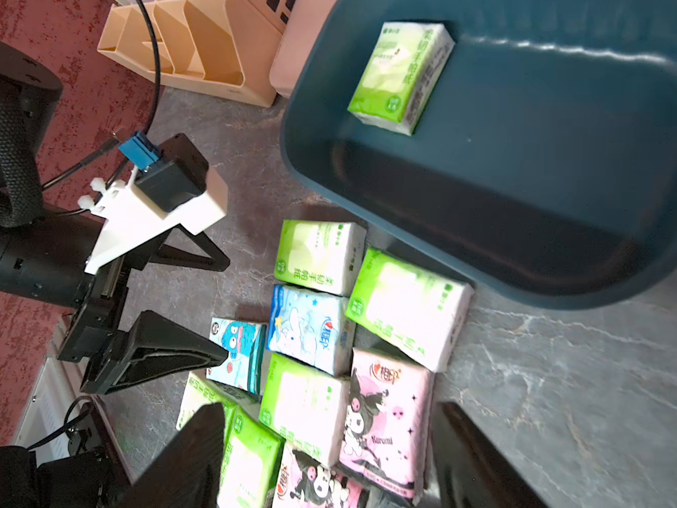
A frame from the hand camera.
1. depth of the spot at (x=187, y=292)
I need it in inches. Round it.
16
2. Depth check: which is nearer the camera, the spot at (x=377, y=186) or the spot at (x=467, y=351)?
spot at (x=467, y=351)
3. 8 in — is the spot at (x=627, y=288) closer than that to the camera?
yes
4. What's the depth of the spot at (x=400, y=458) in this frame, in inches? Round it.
8
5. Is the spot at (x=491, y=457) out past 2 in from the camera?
yes
